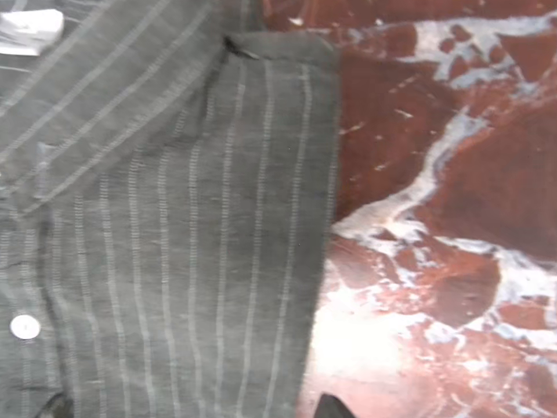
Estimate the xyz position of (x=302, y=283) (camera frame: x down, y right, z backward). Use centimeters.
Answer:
(2.5, 0.7, -14.6)

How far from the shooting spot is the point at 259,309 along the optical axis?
14.7 cm

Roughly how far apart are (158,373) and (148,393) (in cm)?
1.2

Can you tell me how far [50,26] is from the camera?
13.9 centimetres

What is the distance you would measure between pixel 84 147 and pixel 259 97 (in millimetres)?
65

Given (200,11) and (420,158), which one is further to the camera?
(420,158)

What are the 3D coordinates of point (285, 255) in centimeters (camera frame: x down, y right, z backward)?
(1.5, 0.1, -14.4)

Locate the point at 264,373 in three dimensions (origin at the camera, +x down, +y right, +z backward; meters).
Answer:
(0.058, -0.007, -0.154)

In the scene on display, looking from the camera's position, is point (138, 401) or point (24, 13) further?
point (138, 401)

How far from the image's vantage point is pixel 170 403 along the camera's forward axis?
16.6 centimetres

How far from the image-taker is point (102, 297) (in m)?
0.152

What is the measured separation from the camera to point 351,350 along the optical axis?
0.592ft

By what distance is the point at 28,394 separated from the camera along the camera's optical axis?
0.541ft

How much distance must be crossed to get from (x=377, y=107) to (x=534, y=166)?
5.5 cm

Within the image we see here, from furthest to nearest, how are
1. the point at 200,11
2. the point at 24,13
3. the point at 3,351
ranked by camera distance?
the point at 3,351 > the point at 24,13 > the point at 200,11

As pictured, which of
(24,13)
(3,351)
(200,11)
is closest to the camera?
(200,11)

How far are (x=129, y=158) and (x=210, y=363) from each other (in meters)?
0.082

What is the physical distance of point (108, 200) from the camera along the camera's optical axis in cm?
14.2

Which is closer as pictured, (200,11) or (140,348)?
(200,11)

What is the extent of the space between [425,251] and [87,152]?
0.440 feet

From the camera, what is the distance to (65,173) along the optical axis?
0.134 meters

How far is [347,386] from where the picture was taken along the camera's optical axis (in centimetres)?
18.3

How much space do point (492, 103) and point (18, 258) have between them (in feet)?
0.629
